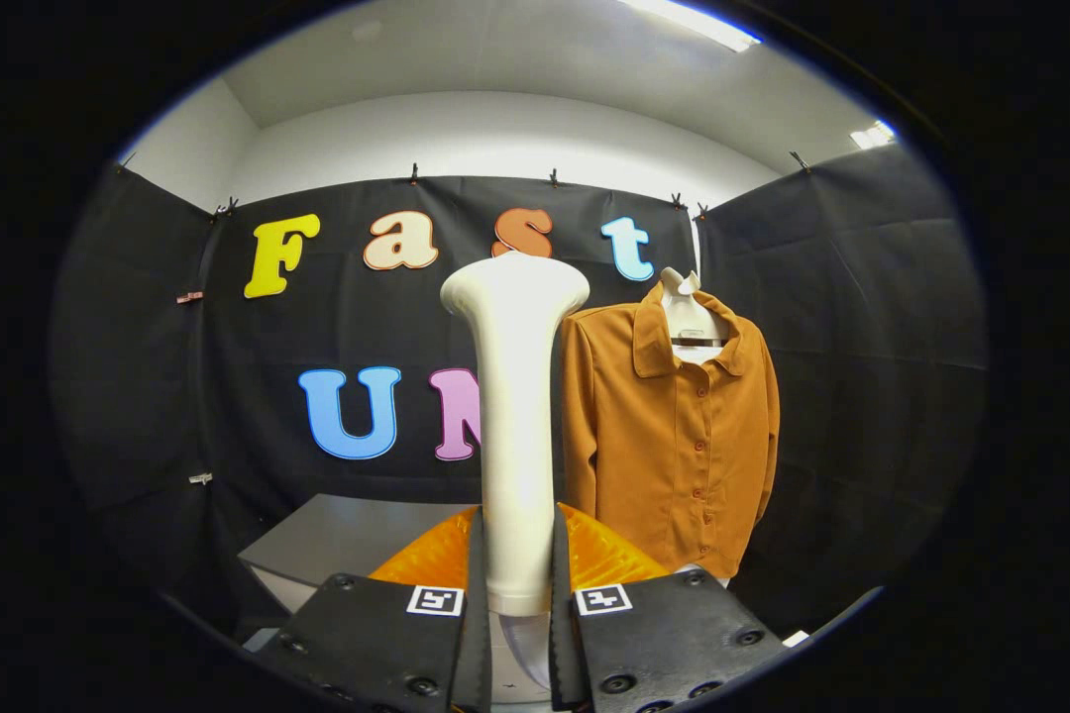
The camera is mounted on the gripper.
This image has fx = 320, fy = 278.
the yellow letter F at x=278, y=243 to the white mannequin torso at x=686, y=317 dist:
116 centimetres
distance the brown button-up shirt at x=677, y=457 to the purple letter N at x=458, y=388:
66 centimetres
